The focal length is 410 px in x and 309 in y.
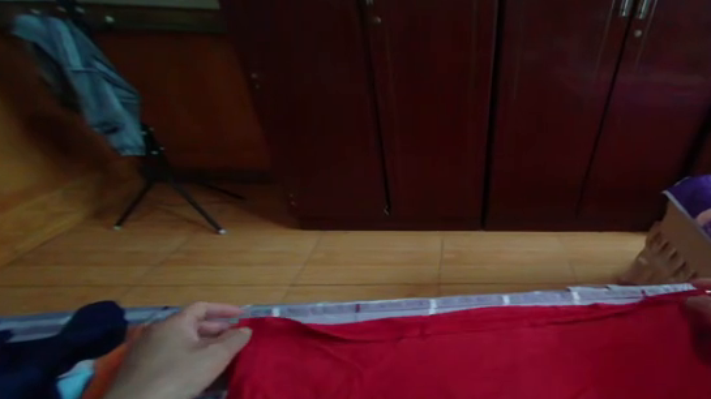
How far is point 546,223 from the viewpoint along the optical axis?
59.04 inches

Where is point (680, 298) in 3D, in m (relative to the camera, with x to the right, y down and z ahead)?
(0.305, 0.127, 0.309)

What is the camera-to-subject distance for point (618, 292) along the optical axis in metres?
0.353

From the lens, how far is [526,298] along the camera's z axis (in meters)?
0.374

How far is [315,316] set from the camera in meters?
0.412

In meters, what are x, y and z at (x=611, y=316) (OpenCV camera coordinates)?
(0.231, 0.143, 0.315)

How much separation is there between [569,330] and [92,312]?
0.422m

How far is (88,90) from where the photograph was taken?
1553 millimetres

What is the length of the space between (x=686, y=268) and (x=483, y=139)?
83.1 cm

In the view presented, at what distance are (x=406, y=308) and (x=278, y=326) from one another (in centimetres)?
11.1

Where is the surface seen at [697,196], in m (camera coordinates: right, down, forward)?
(0.857, -0.019, 0.833)

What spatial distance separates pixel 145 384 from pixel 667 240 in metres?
1.155

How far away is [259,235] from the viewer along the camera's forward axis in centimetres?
182.4

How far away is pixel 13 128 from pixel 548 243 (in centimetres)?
197.6

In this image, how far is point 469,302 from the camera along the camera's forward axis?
0.385 m

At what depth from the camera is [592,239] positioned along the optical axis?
144.0 cm

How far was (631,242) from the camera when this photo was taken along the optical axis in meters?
1.386
